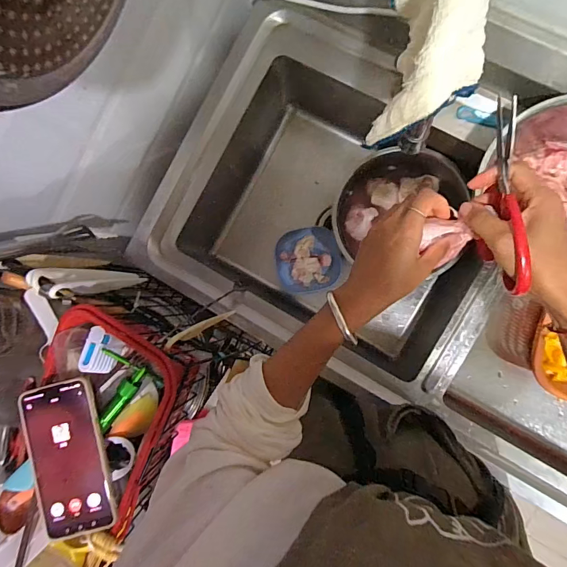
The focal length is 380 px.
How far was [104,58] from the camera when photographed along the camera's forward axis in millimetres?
542

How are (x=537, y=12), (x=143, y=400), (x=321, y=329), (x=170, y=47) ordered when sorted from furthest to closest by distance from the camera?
(x=170, y=47)
(x=537, y=12)
(x=143, y=400)
(x=321, y=329)

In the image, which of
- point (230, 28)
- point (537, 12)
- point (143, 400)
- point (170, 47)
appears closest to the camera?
point (143, 400)

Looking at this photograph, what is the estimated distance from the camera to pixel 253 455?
1.195 feet

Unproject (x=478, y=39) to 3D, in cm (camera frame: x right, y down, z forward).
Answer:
(16.4, -20.5, 32.1)

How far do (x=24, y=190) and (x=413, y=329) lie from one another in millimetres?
761

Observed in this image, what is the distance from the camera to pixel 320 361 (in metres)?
0.39

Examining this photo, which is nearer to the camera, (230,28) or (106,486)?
(106,486)

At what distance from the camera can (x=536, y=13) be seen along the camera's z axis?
51.1 centimetres

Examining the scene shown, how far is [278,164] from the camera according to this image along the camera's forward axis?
34.21 inches

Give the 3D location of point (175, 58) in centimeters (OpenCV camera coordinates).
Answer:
(-19.3, -40.0, 67.9)

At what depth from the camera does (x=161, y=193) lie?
718 millimetres

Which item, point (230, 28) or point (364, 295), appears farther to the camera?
point (230, 28)

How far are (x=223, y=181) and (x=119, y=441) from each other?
529mm

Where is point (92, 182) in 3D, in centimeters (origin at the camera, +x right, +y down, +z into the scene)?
(-33.0, -17.4, 65.7)

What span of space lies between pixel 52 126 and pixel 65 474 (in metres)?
0.45

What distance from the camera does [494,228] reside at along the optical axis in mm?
327

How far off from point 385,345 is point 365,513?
23.06 inches

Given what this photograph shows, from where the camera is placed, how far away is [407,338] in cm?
84.8

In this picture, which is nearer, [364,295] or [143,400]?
[364,295]

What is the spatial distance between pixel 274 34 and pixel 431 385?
2.241ft

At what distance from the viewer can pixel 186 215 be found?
72.6 centimetres

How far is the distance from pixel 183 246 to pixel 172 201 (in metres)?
0.09
